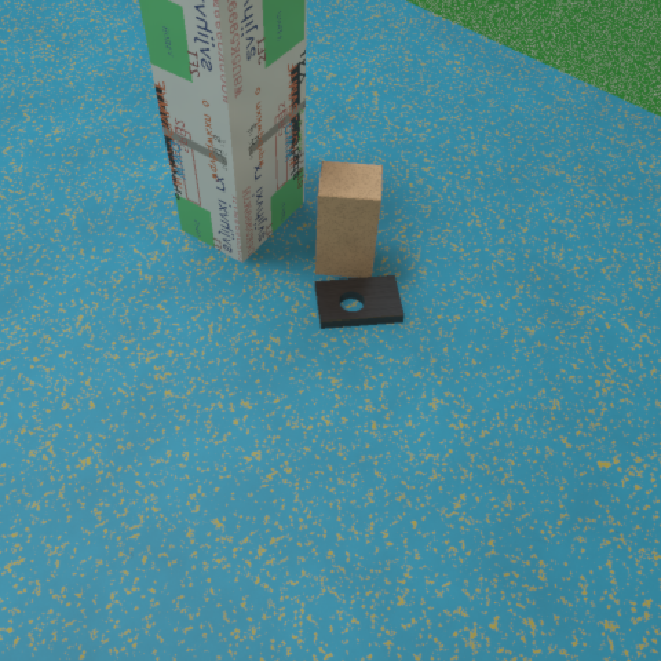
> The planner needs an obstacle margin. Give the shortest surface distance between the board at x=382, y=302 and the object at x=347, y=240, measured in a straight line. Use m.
0.005
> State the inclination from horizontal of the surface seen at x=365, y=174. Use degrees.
0
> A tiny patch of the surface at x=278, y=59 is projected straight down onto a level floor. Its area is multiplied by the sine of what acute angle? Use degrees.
0
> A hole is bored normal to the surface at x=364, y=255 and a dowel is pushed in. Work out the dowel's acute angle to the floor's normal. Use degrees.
90
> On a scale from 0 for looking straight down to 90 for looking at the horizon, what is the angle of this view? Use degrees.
37
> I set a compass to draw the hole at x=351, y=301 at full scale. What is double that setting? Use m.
0.019
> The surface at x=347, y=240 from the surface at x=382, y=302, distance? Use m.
0.052
